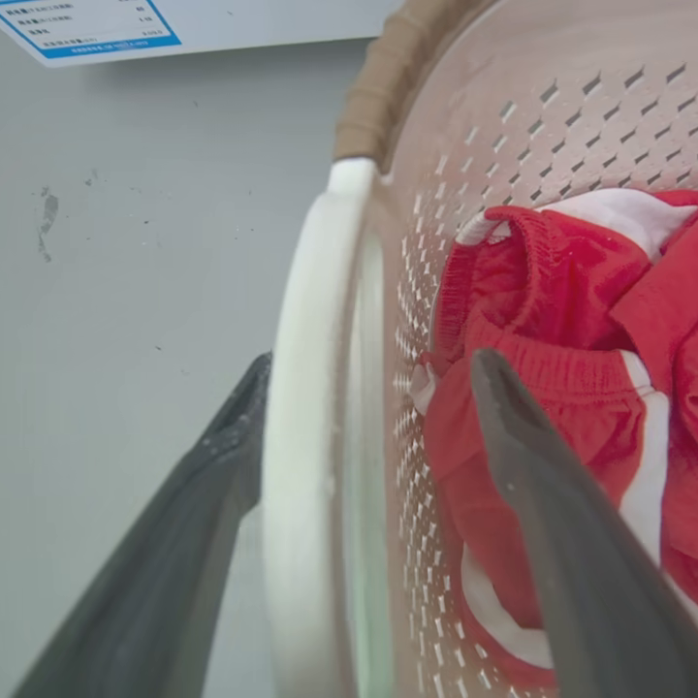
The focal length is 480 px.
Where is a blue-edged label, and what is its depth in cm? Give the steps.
Pixel: (69, 27)
Opposite edges: (13, 29), (172, 29)
Size in pixels = 172 - 13 = 159 px
Actual size ~ 6.7 cm
Distance = focal length * actual size / size in pixels = 480 * 6.7 / 159 = 20.2 cm
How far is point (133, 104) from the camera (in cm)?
25.1
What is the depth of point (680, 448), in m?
0.184
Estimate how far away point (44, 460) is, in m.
0.235
